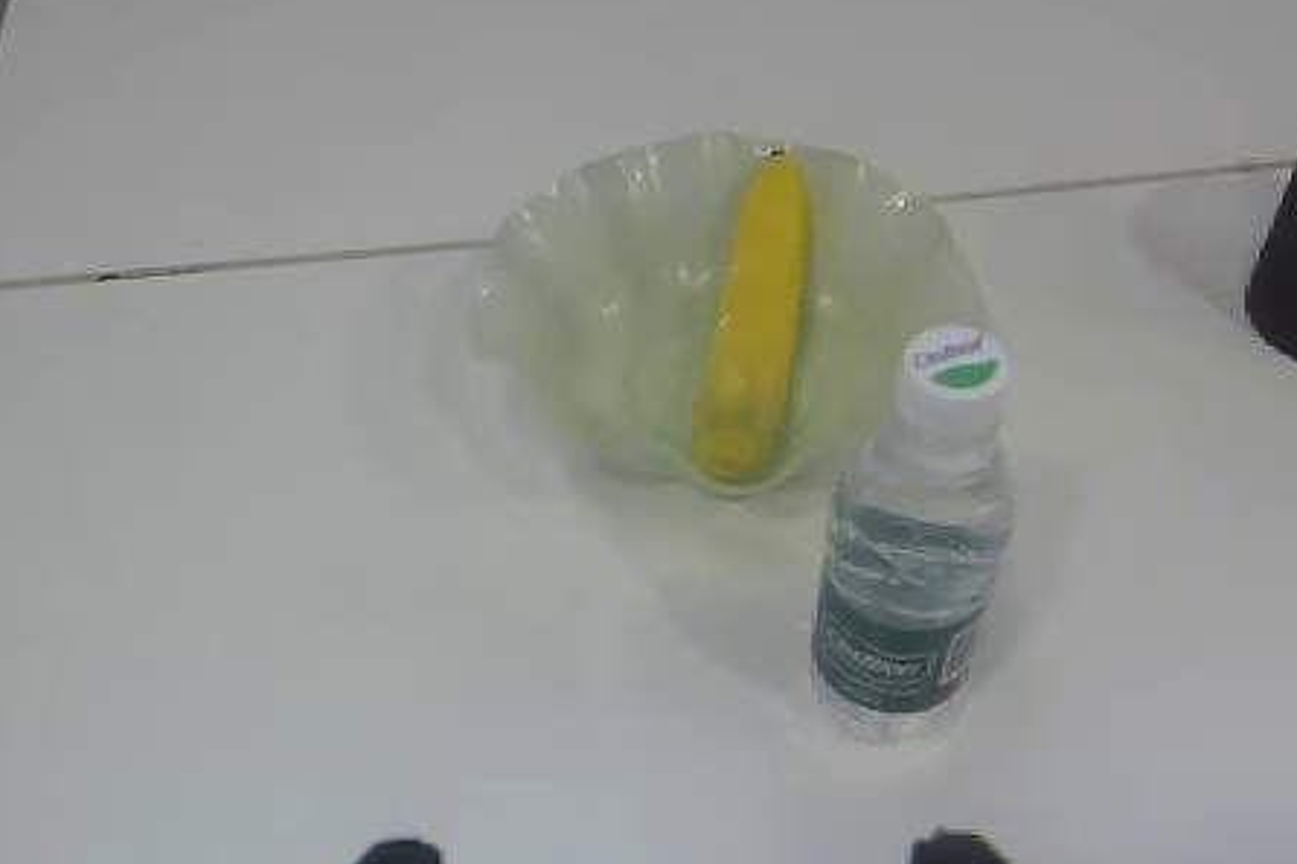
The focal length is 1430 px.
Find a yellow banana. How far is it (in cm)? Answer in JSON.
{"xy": [740, 423], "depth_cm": 54.1}
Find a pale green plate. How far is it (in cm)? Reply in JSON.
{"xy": [603, 277], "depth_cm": 66.5}
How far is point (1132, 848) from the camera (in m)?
0.507
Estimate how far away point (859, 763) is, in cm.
52.9
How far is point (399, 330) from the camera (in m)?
0.677
